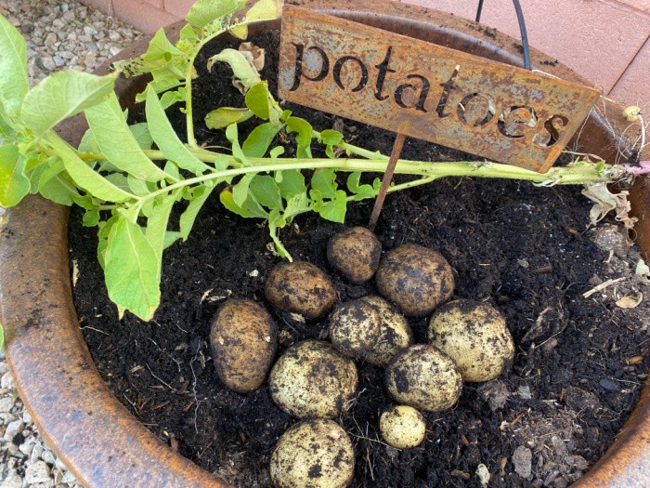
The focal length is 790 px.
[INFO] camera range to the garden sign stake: 515 millimeters.
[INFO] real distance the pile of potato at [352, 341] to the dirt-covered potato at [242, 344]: 78 millimeters.
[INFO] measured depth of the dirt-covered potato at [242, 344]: 563 millimeters.
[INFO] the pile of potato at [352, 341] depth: 567 millimeters.
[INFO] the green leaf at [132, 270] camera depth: 464 millimeters.
